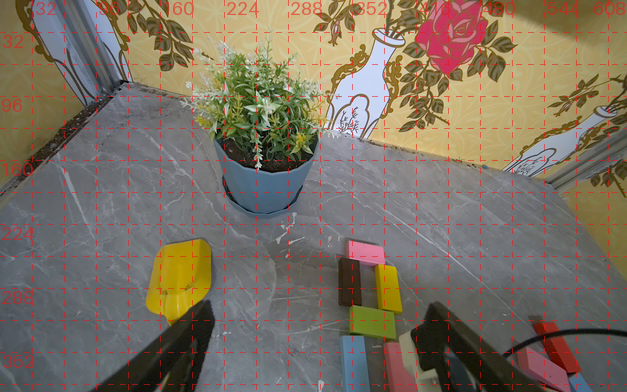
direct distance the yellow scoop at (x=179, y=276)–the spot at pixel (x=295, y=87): 24 centimeters
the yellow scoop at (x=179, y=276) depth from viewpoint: 26 centimeters
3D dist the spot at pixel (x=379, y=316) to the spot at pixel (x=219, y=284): 21 centimeters
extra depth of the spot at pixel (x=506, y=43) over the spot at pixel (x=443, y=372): 33 centimeters
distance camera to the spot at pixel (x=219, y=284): 28 centimeters
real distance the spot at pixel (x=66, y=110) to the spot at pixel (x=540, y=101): 97 centimeters
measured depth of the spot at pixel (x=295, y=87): 25 centimeters
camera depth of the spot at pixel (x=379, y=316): 29 centimeters
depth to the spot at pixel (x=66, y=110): 40 centimeters
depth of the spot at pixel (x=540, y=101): 49 centimeters
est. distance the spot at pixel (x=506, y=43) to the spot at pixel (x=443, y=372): 56 centimeters
